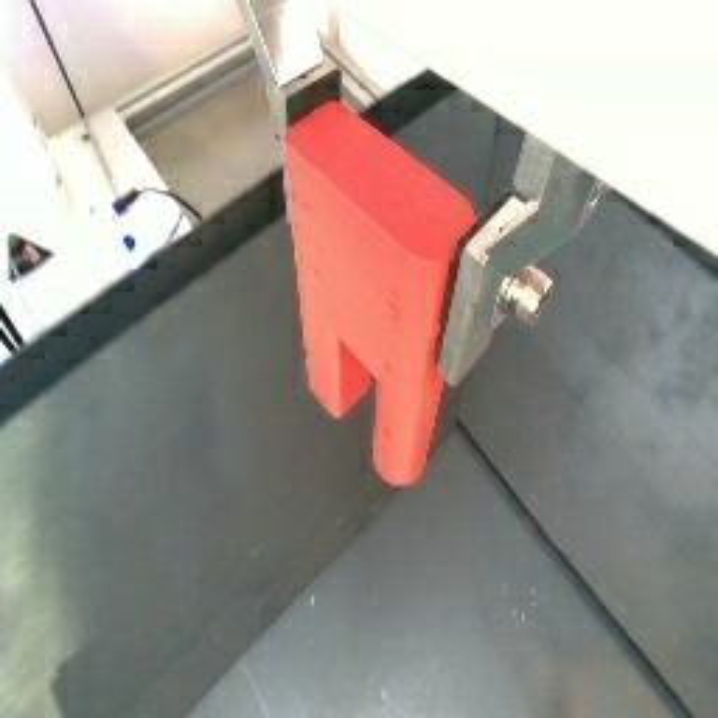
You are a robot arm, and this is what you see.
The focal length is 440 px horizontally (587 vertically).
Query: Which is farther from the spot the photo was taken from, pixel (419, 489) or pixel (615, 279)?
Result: Pixel (419, 489).
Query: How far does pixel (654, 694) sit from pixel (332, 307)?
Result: 380 millimetres.
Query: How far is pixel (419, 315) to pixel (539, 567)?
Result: 335 millimetres.
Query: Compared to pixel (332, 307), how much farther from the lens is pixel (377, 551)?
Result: 234 millimetres.
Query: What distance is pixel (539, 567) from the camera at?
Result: 385 millimetres.
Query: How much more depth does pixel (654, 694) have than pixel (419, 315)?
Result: 225 millimetres.
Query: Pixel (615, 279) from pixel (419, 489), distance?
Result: 214 millimetres.
